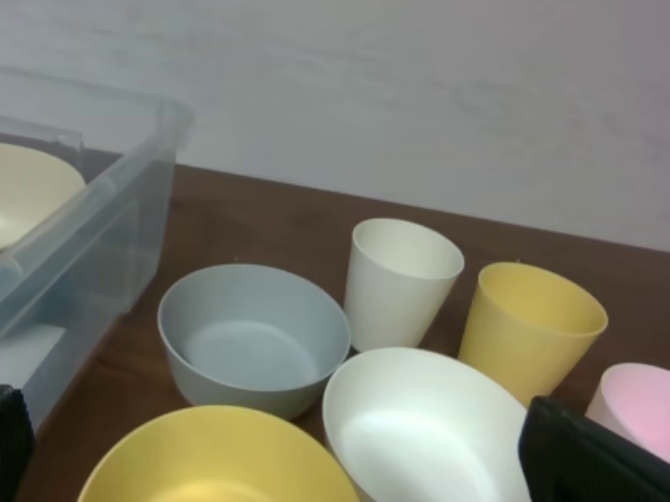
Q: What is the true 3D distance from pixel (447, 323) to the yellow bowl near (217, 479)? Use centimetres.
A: approx 24.4 cm
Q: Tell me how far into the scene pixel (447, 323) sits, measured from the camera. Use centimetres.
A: 44.1 cm or so.
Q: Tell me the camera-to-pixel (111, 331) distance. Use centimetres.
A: I'd say 34.0 cm.
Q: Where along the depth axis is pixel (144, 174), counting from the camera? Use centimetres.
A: The depth is 28.9 cm.
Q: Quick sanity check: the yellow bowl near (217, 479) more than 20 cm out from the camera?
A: Yes
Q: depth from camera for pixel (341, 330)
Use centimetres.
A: About 33.7 cm.
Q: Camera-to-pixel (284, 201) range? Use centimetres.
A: About 57.7 cm from the camera.
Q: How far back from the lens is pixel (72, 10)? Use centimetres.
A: 51.1 cm from the camera.
